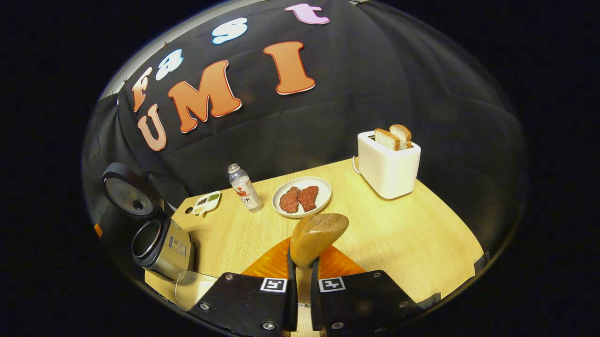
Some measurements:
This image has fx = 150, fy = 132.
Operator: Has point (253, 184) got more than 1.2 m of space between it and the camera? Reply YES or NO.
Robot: NO
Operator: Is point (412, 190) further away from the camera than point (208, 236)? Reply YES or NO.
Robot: NO
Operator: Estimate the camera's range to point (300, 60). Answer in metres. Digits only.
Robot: 0.413
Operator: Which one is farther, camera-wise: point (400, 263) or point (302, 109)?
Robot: point (302, 109)
